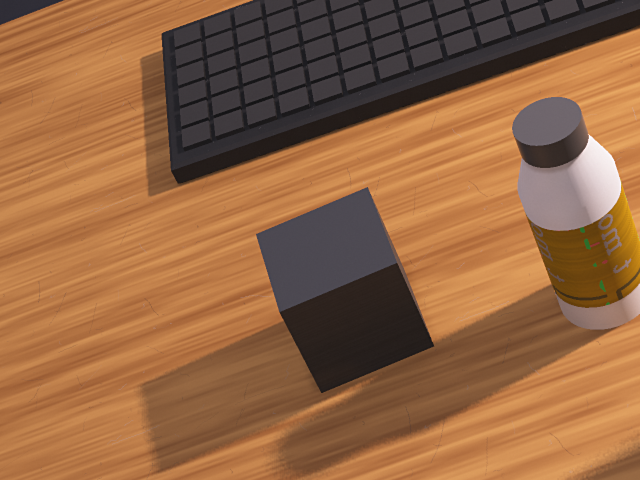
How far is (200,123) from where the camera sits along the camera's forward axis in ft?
3.360

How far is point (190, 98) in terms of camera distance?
1044 mm

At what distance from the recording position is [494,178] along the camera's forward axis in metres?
0.937

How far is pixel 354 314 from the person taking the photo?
2.774 feet

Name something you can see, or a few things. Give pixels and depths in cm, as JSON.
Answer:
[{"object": "block", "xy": [343, 290], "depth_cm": 83.5}]

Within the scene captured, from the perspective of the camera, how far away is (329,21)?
1.056m

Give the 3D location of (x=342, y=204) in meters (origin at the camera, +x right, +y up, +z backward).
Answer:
(0.011, 0.017, -0.872)

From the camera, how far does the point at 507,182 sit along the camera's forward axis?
0.931 meters

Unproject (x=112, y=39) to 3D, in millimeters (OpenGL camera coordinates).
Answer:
(-127, 123, -1145)

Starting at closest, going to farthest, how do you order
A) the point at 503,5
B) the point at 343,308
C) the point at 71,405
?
the point at 343,308, the point at 71,405, the point at 503,5

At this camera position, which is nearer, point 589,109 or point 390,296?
point 390,296

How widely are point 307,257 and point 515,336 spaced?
0.102 m

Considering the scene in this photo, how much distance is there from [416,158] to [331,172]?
47 millimetres

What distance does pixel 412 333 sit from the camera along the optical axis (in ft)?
2.823

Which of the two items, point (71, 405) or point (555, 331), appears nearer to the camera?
point (555, 331)

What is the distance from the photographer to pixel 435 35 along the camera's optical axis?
1008 mm

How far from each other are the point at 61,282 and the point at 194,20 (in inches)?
8.45

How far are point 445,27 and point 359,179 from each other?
10.4 cm
